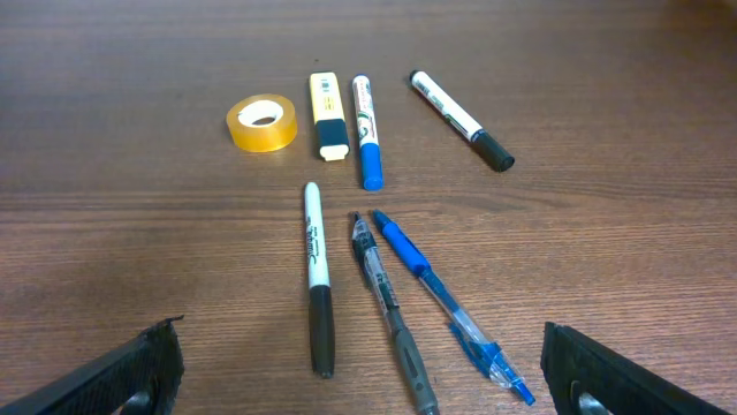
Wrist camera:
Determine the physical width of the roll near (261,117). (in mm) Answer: 55
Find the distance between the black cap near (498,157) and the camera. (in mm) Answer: 289
